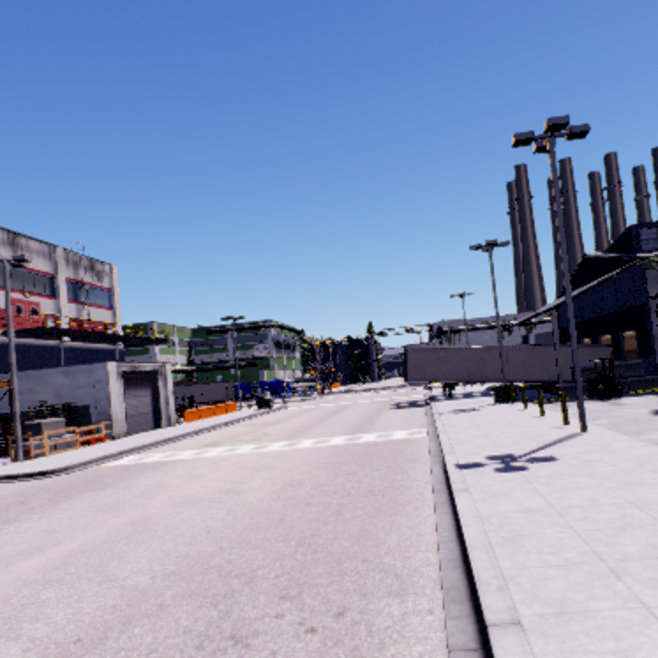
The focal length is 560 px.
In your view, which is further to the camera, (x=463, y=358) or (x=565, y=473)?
(x=463, y=358)

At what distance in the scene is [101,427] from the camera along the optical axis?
119ft

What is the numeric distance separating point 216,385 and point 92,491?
205 ft

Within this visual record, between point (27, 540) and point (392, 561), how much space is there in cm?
864

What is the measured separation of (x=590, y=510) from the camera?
28.5ft

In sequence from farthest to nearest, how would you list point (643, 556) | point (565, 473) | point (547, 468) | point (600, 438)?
point (600, 438) → point (547, 468) → point (565, 473) → point (643, 556)

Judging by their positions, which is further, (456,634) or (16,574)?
(16,574)

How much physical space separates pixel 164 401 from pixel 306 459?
26446mm

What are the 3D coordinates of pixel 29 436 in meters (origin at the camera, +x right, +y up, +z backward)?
(-14.51, -5.40, -28.98)

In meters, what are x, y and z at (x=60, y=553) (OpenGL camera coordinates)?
(-5.08, -4.35, -11.22)

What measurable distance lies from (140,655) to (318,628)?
77.3 inches

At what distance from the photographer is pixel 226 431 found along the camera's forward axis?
122 ft

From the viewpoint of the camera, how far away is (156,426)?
4274 centimetres

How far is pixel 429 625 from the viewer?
19.9ft

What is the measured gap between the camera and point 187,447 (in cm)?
2949

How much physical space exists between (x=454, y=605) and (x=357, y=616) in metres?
1.15

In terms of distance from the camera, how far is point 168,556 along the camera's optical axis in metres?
10.1

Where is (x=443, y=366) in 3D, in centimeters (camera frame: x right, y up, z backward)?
(893, -297, -4243)

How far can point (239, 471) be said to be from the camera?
1902cm

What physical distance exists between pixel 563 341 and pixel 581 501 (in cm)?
4874

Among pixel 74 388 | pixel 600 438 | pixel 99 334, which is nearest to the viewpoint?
pixel 600 438

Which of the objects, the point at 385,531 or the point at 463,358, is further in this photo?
the point at 463,358

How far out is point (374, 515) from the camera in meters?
11.1
